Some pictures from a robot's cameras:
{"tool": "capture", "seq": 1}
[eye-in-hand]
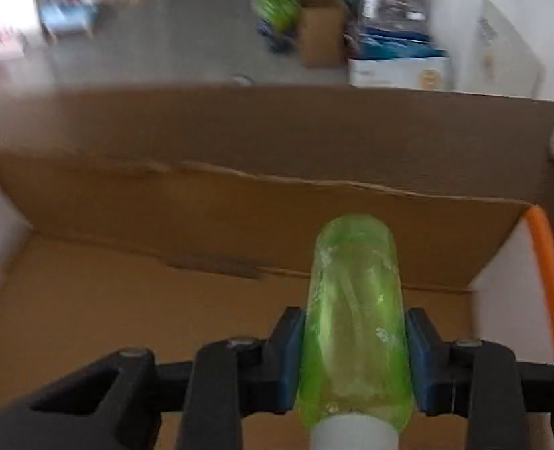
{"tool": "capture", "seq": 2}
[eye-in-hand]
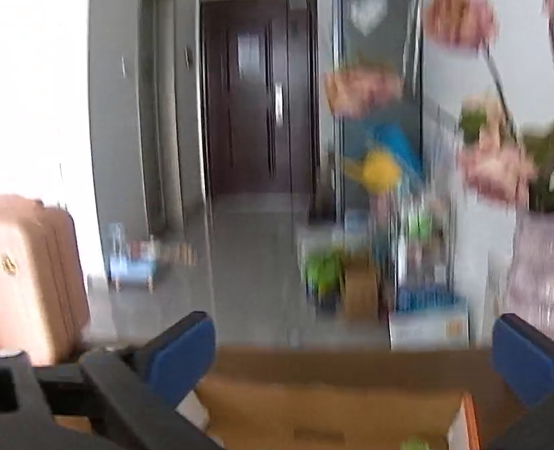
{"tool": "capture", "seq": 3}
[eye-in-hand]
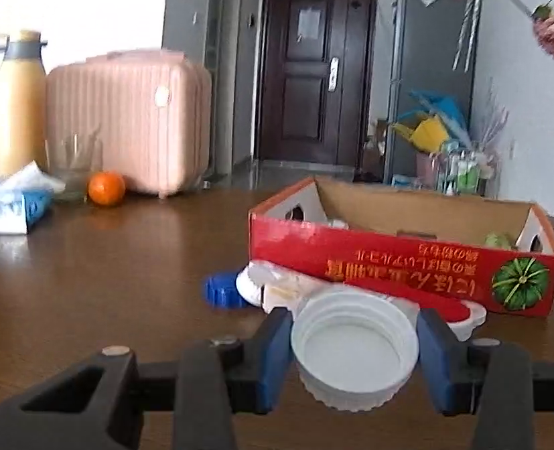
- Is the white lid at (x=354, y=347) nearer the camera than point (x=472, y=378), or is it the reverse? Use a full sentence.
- Measured from the camera, the closer of the white lid at (x=354, y=347) and point (x=472, y=378) is point (x=472, y=378).
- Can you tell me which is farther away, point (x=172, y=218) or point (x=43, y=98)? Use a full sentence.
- Comparing how far point (x=172, y=218) and point (x=43, y=98) are from the camera, the farther is point (x=43, y=98).
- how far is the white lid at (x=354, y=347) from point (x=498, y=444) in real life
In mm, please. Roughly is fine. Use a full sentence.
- The distance separating point (x=498, y=444) and the white lid at (x=354, y=347) is roughly 68mm.
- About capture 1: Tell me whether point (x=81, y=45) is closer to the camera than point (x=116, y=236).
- nope
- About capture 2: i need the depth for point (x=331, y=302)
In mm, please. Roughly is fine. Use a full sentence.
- The camera's distance to point (x=331, y=302) comes out to 2646mm.
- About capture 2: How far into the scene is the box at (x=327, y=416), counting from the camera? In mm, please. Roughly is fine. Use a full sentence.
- In camera coordinates, the box at (x=327, y=416) has a depth of 521mm.
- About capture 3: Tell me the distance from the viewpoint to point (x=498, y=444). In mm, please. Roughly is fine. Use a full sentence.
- Point (x=498, y=444) sits 59mm from the camera.
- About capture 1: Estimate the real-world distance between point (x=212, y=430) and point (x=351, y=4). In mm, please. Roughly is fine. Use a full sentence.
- distance from point (x=212, y=430) to point (x=351, y=4) is roughly 2112mm
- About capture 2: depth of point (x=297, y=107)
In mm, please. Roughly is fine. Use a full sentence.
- Along the camera's viewing axis, point (x=297, y=107) is 4767mm out.
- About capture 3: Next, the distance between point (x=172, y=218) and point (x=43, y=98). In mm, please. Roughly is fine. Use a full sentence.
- The 3D distance between point (x=172, y=218) and point (x=43, y=98) comes to 435mm.
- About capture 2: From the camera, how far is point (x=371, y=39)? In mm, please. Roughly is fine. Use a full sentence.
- The camera's distance to point (x=371, y=39) comes out to 2887mm.
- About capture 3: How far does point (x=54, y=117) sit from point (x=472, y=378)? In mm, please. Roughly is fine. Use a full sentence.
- Taking depth into account, point (x=472, y=378) and point (x=54, y=117) are 904mm apart.
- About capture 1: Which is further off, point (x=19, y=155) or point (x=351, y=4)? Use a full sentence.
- Between point (x=19, y=155) and point (x=351, y=4), the greater distance from the camera belongs to point (x=351, y=4).
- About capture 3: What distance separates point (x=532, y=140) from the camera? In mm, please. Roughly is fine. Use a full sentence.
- The distance from the camera to point (x=532, y=140) is 1697mm.
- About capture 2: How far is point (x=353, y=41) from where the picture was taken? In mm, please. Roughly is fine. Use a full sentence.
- The camera sees point (x=353, y=41) at a depth of 2912mm.
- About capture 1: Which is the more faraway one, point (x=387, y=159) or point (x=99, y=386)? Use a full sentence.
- Seen from the camera, of point (x=387, y=159) and point (x=99, y=386) the further one is point (x=387, y=159).
